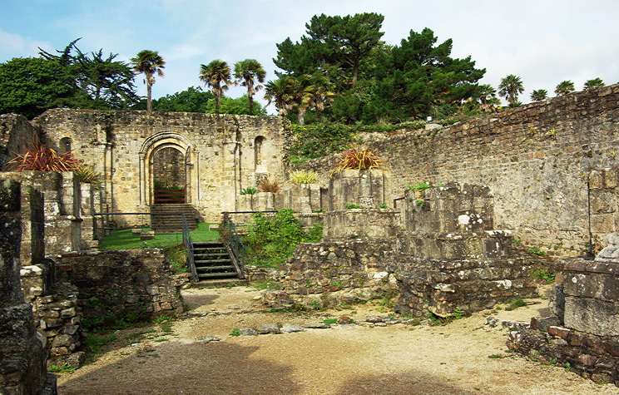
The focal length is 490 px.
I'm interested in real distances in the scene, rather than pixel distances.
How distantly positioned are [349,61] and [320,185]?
77.1ft

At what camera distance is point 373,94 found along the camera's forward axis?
31.7 m

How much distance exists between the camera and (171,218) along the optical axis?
835 inches

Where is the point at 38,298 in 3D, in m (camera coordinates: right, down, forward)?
(-2.86, 1.06, 5.23)

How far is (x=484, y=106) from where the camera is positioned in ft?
94.6

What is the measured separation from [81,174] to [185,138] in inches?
364

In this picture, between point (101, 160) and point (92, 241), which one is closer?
point (92, 241)

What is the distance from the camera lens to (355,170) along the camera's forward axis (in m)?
10.8

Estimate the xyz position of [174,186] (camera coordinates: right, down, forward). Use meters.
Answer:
(-8.46, -0.68, 30.95)

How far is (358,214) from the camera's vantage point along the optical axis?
9.62 metres

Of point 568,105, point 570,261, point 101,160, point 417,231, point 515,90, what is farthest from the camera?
point 515,90

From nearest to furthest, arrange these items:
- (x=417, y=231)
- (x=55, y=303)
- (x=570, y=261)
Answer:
(x=570, y=261) → (x=55, y=303) → (x=417, y=231)

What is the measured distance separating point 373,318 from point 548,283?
11.7 ft

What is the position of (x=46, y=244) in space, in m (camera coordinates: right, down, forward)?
(-3.86, 0.68, 7.26)

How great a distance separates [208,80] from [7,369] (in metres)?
28.4

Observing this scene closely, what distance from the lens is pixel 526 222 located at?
11273mm

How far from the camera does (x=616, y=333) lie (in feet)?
12.9

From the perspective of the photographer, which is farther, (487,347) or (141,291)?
(141,291)

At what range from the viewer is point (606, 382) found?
3848 millimetres

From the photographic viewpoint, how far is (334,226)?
996 cm

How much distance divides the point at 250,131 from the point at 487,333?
19.6m

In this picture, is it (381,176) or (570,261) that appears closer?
(570,261)

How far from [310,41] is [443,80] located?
13.2 metres
